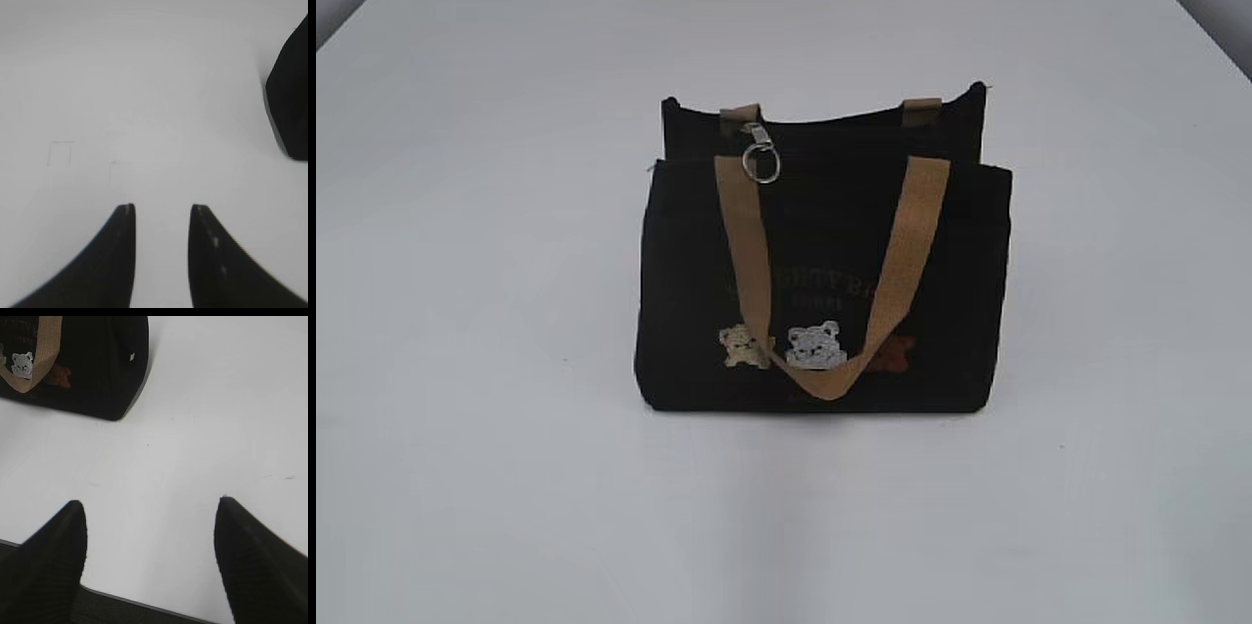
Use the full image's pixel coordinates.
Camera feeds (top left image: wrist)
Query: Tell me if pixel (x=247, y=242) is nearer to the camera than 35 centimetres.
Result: yes
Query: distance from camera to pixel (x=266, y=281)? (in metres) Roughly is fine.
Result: It's about 0.08 metres away.
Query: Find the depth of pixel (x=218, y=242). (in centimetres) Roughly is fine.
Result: Maybe 9 centimetres.
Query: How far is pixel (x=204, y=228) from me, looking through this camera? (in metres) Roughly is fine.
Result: Looks like 0.10 metres.
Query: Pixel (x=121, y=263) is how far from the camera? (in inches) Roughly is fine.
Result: Looks like 3 inches.
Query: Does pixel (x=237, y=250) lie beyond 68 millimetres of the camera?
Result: yes
